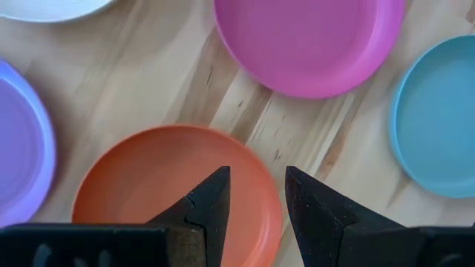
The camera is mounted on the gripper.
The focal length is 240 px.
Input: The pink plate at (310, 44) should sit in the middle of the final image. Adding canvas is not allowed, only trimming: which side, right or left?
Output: left
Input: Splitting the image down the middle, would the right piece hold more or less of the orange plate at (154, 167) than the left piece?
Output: less
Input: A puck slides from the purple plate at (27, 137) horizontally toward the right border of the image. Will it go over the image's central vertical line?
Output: yes
